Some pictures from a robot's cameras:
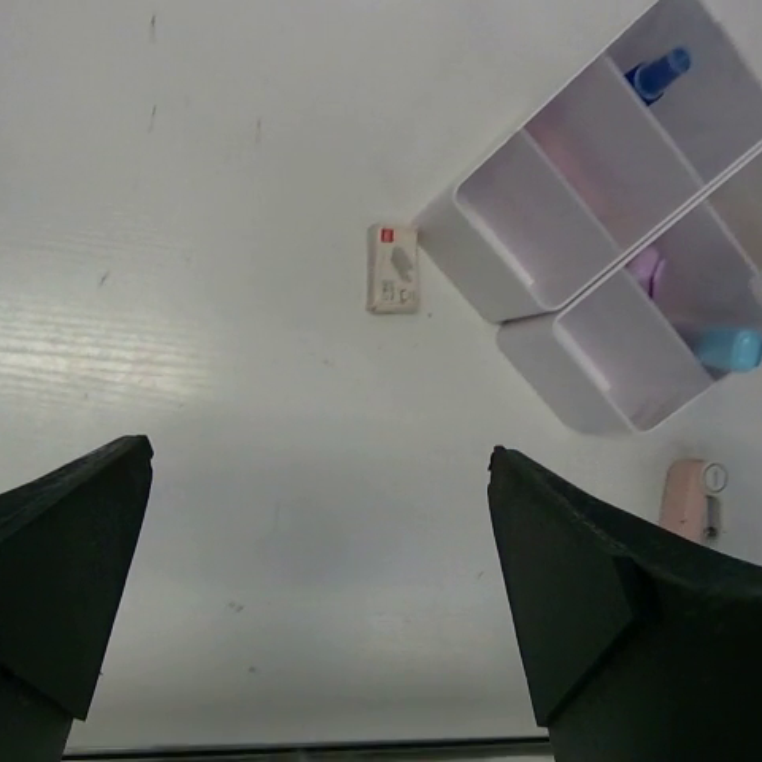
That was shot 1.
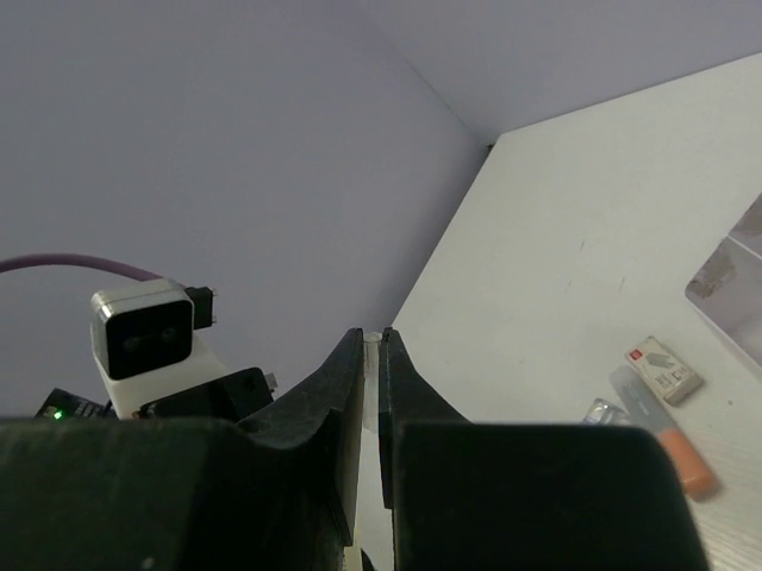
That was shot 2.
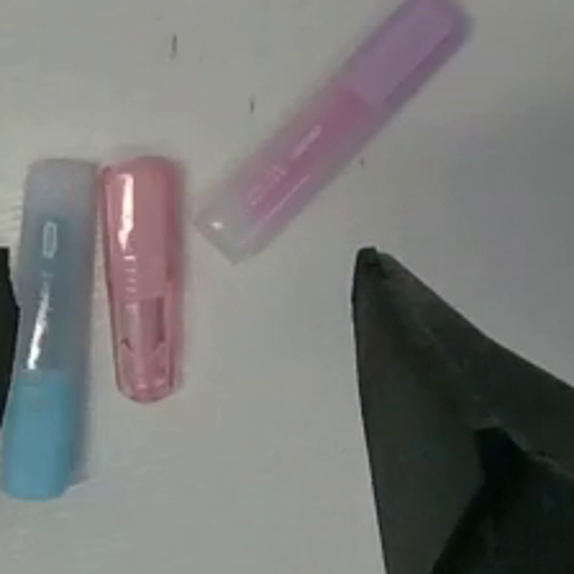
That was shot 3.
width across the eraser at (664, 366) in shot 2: 0.032 m
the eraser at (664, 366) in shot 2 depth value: 0.383 m
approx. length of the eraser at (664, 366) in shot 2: 0.054 m
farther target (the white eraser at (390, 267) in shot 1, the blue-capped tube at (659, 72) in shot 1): The white eraser
